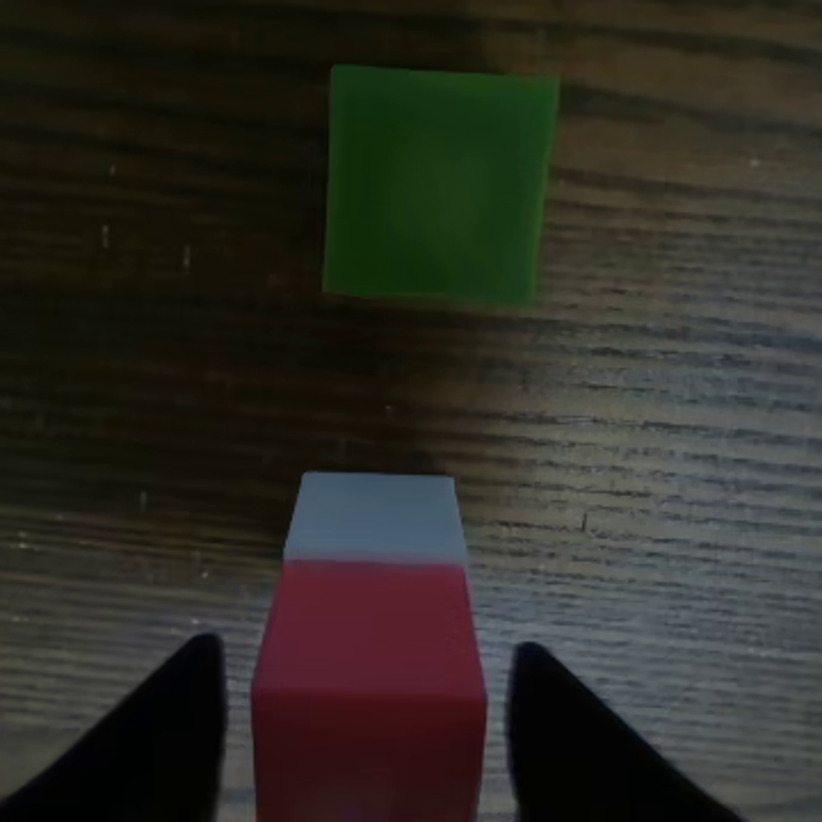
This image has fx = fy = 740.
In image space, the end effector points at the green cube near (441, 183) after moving up.
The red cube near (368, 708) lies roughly 0.018 metres from the fingertips.
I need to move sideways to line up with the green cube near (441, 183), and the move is 0.009 metres to the right.
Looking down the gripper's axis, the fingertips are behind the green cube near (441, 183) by 0.021 metres.
